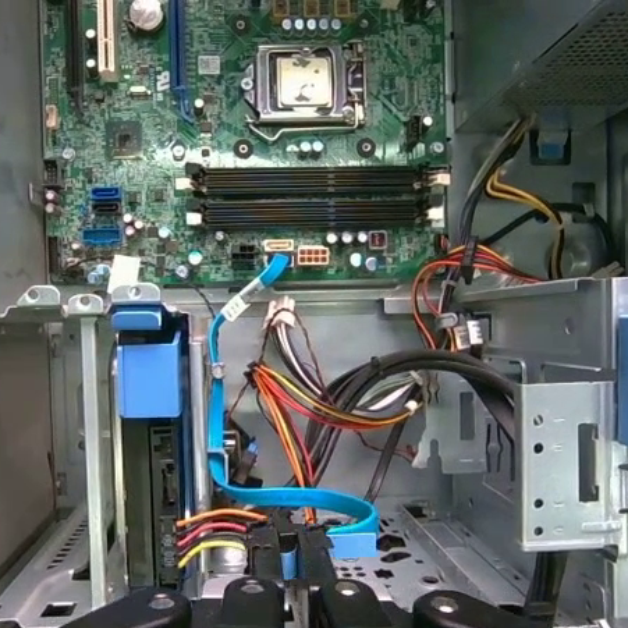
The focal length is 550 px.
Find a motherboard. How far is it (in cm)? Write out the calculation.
Pixel: (226, 132)
Edges: (45, 143), (446, 143)
Size in the image = 446 - 45 = 401 px
Real size: about 24.8 cm
Distance from the camera = focal length * real size / size in the image = 550 * 24.8 / 401 = 34.0 cm
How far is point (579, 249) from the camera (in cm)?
35.4
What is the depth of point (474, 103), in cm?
32.7
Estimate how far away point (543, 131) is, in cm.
35.2
